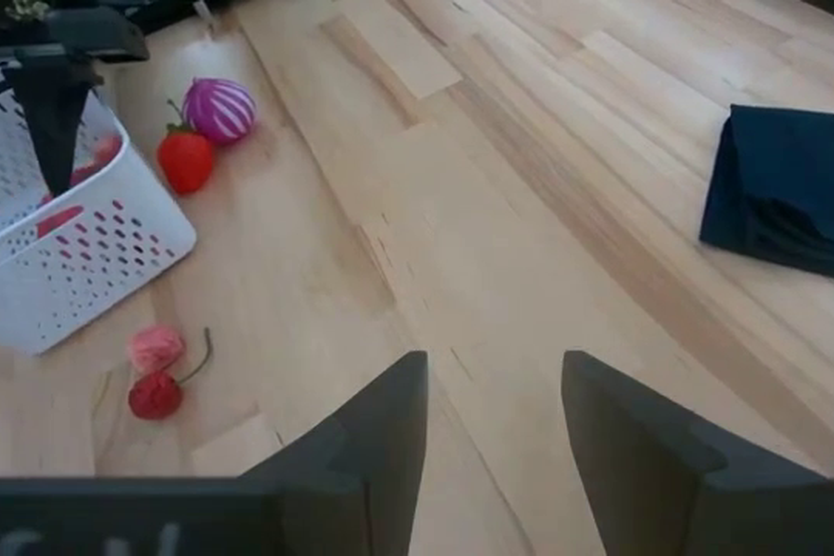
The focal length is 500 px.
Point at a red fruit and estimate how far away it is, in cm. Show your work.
Location: (155, 394)
Edges: (155, 372), (155, 419)
Size in pixels = 419 - 372 = 47 px
True size ≈ 2.5 cm
Distance = focal length * true size / size in pixels = 500 * 2.5 / 47 = 26.6 cm
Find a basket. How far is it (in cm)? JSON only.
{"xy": [62, 255], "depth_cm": 27.5}
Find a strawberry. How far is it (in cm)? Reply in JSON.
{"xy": [186, 152], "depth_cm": 36.7}
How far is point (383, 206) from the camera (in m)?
0.340
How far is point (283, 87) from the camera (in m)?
0.441
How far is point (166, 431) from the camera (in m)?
0.273
